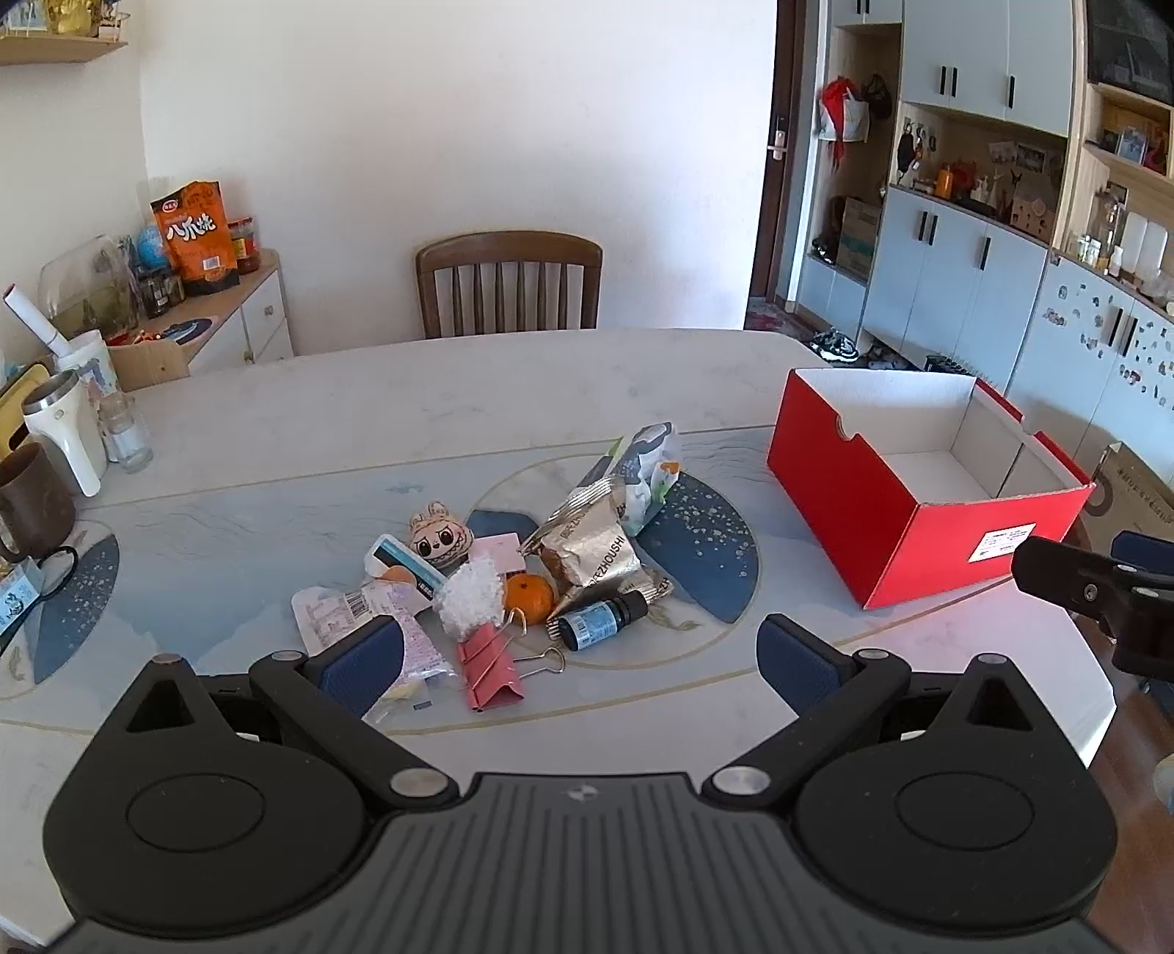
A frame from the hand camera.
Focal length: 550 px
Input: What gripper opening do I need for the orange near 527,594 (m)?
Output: Somewhere near 0.034 meters.
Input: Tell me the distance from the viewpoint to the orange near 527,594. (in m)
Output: 0.372 meters.
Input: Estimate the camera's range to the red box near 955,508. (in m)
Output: About 0.327 meters from the camera.
